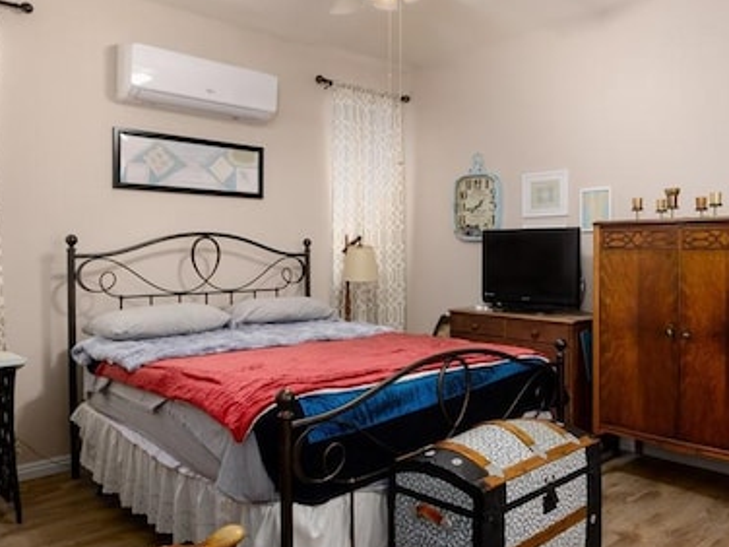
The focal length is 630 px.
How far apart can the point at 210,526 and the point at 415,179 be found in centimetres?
353

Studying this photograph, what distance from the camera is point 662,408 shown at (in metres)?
3.13

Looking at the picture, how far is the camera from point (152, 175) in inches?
165

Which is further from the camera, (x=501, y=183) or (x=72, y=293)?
(x=501, y=183)

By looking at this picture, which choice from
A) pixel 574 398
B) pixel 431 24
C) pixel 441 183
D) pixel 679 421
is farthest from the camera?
pixel 441 183

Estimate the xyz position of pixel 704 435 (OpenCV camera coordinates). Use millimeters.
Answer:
(1709, 813, 2954)

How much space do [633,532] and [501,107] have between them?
123 inches

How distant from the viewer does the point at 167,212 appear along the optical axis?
426 cm

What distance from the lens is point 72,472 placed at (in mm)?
3806

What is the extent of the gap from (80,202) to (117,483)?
166 cm

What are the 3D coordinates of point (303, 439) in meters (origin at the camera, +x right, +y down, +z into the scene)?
(-0.19, 0.53, 2.06)

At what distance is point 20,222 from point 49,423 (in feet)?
3.75

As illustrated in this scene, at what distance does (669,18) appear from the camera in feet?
11.9

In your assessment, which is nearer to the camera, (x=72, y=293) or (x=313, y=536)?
(x=313, y=536)

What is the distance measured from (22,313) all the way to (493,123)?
3.27 metres

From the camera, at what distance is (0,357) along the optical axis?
3.28 meters

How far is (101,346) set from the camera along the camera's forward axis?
3415mm

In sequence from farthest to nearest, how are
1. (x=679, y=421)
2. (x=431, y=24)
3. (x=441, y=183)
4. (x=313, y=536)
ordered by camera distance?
(x=441, y=183), (x=431, y=24), (x=679, y=421), (x=313, y=536)

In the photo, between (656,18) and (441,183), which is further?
(441,183)

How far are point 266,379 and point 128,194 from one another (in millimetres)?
2252

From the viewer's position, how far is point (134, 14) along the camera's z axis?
4135mm

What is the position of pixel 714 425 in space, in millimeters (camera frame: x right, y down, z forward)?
(1738, 756, 2917)

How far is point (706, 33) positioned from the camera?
345cm
